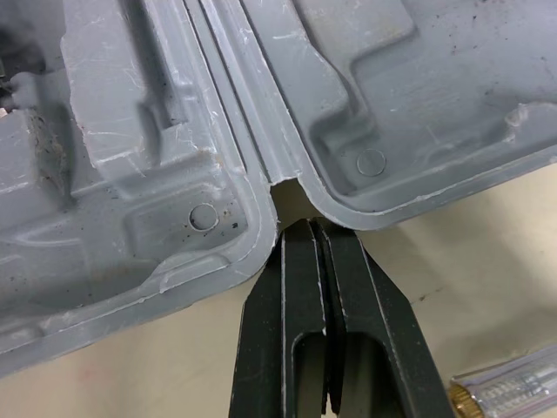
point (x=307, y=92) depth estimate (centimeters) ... 9
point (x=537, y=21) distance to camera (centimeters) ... 11
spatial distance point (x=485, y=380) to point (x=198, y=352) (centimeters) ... 8
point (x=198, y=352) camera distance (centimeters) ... 10
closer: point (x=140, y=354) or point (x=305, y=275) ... point (x=305, y=275)
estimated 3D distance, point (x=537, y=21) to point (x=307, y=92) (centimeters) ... 8
